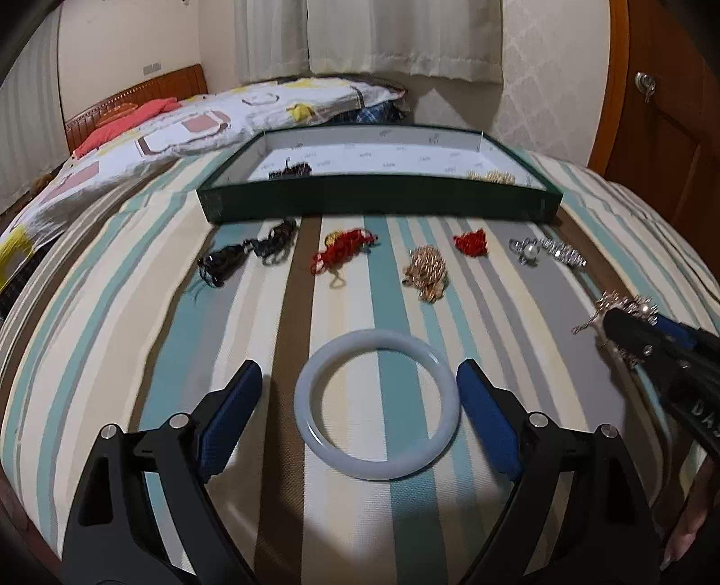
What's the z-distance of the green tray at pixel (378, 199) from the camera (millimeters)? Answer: around 208 mm
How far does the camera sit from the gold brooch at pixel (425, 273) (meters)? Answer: around 0.160 m
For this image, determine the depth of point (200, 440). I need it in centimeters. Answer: around 6.2 cm
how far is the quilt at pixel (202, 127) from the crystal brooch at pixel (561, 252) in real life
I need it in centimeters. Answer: around 79.3 cm
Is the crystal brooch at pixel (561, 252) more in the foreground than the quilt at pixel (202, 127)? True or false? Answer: true
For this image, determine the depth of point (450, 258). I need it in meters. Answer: around 0.180 m
